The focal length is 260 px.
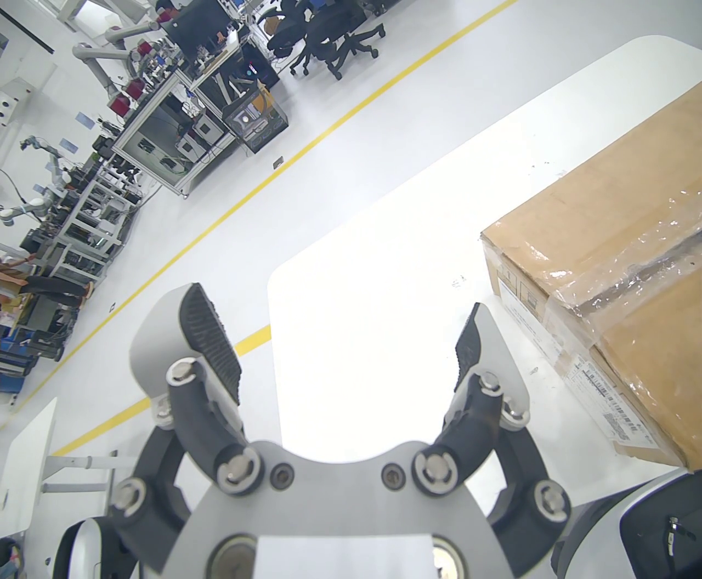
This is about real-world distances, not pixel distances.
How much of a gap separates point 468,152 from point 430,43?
2.14 metres

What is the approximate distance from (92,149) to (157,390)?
20.713 feet

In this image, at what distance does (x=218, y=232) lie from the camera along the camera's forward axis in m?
2.30

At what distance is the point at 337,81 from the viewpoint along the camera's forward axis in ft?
7.78

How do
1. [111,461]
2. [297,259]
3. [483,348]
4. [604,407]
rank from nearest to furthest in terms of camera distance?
1. [483,348]
2. [604,407]
3. [297,259]
4. [111,461]

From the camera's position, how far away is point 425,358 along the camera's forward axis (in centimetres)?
41.1

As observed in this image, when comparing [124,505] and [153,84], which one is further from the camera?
[153,84]

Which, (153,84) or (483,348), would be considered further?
(153,84)

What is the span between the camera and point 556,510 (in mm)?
60

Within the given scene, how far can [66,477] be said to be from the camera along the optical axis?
6.027 feet

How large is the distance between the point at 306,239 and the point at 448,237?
1261mm

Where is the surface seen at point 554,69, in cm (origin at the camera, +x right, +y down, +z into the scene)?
(109.6, -114.5, 121.1)

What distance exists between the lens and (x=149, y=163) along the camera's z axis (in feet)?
9.20

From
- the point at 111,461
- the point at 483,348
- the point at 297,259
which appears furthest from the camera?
the point at 111,461

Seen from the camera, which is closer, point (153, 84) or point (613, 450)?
point (613, 450)

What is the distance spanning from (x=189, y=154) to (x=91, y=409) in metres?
2.72

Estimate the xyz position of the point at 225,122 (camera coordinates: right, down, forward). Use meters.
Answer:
(-1.106, -1.627, 2.420)

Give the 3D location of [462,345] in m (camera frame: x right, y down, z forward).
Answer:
(0.053, 0.023, 0.113)

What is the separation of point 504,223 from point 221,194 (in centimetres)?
287.5

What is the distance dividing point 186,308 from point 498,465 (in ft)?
1.30

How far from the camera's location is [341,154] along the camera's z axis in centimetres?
183.1

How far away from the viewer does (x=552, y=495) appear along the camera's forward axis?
63 millimetres

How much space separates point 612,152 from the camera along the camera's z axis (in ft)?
0.76
